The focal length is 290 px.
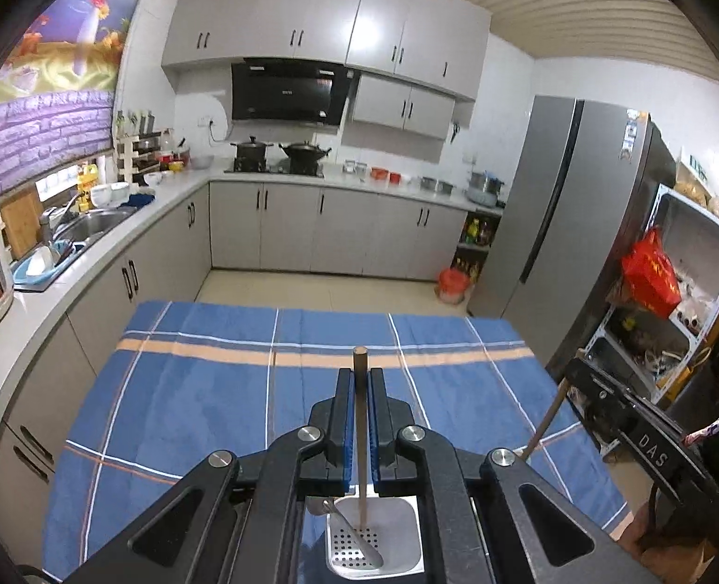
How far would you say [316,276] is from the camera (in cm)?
224.8

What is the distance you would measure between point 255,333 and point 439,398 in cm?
31.8

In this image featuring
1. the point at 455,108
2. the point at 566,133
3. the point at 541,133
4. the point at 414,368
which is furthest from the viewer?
the point at 455,108

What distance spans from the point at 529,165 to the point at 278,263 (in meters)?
1.92

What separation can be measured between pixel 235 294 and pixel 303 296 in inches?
19.13

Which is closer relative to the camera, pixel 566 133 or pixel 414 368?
pixel 414 368

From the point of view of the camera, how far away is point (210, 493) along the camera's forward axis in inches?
1.89

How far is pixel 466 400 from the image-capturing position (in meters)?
0.41

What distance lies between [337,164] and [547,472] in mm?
2477

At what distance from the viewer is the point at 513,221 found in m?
1.68

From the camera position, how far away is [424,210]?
210.4 centimetres

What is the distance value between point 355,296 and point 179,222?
4.280 ft

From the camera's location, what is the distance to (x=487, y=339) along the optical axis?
1.852 feet

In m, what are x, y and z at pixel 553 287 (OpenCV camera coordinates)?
(1.085, -0.036, 1.347)

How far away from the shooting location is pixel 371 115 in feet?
6.18

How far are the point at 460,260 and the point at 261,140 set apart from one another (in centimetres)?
202.4

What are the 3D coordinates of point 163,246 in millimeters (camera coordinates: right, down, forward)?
(-913, -220, 1106)

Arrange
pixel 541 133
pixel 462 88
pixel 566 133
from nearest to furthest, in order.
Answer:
pixel 566 133, pixel 541 133, pixel 462 88

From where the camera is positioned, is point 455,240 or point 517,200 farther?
point 455,240

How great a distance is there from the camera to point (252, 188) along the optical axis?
5.840ft

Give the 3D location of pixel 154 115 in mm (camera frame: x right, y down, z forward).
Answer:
(-1527, -1337, 1431)

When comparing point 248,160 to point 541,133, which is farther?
point 248,160

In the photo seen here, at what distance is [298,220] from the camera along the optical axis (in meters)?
1.98
